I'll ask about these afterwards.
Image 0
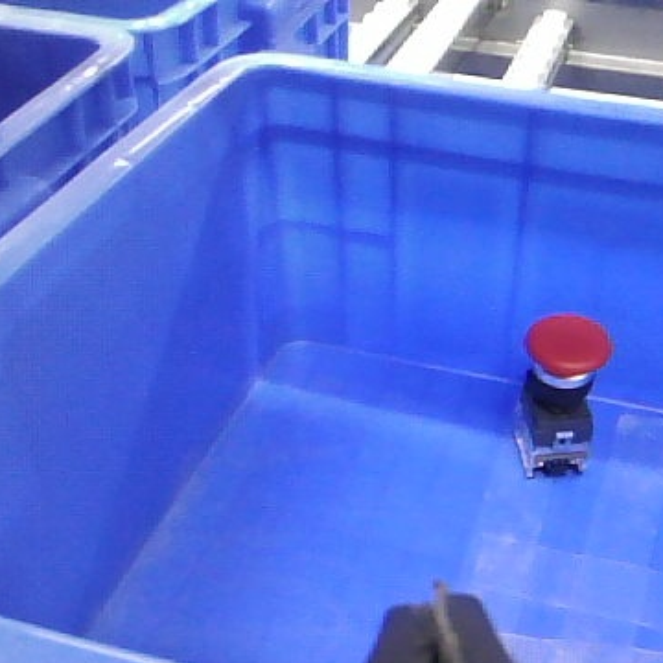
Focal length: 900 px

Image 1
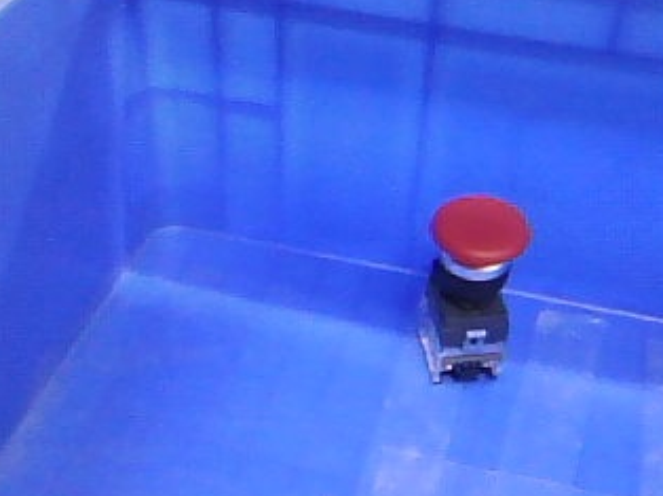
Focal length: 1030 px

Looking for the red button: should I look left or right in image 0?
Right

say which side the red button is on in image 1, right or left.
Right

